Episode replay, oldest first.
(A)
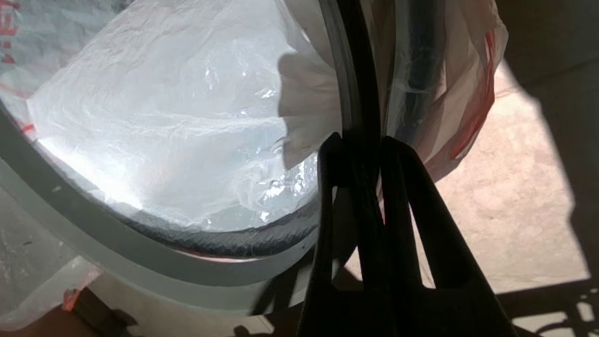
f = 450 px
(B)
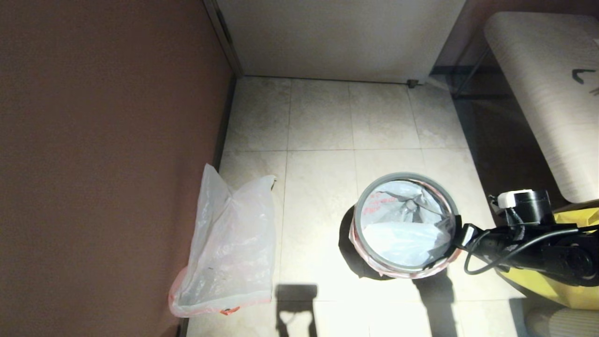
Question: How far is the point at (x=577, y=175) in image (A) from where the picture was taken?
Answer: Roughly 44.3 cm.

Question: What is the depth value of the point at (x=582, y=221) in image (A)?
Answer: About 47.0 cm.

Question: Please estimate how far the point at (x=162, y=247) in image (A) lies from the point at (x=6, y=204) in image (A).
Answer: It's about 52.0 cm.

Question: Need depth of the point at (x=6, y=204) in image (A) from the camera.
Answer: Roughly 64.0 cm from the viewpoint.

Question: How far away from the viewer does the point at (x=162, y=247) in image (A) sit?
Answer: Looks like 23.4 cm.

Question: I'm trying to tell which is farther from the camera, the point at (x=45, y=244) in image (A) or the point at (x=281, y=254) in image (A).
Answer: The point at (x=45, y=244) in image (A), by depth.

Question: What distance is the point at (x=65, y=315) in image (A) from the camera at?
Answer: The camera is 79.5 cm from the point at (x=65, y=315) in image (A).

